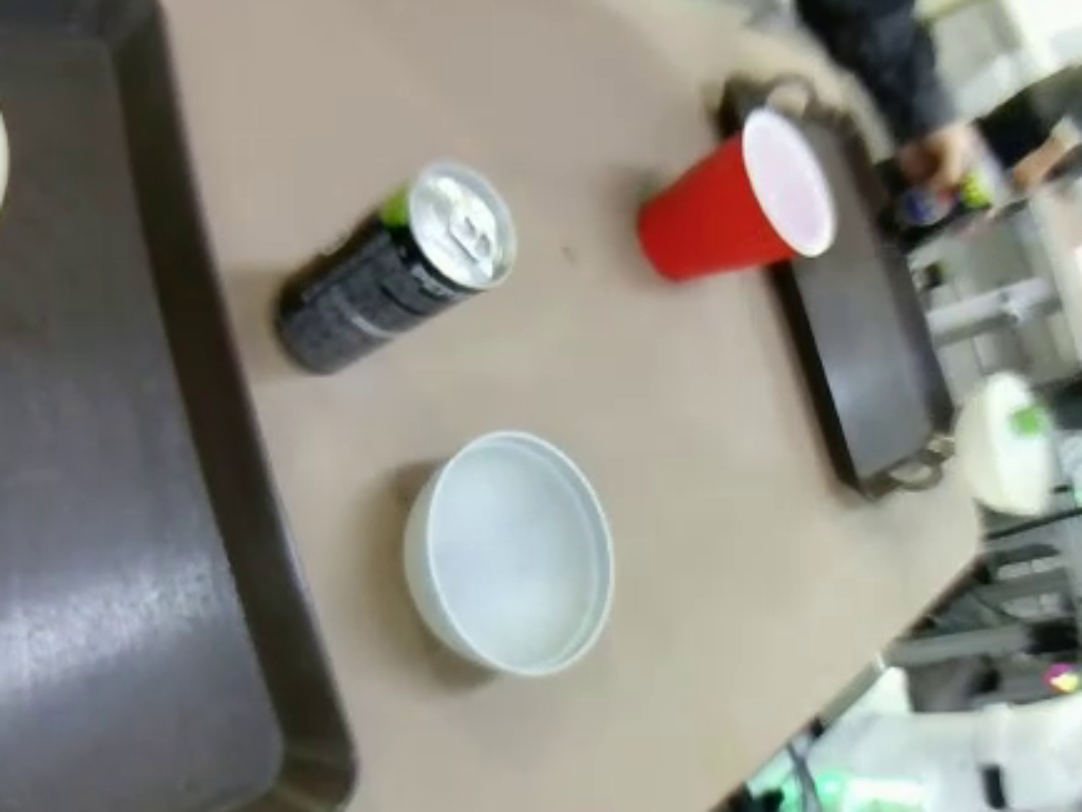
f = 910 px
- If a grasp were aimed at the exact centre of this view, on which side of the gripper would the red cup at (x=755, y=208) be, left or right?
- right
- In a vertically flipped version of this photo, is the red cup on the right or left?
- right
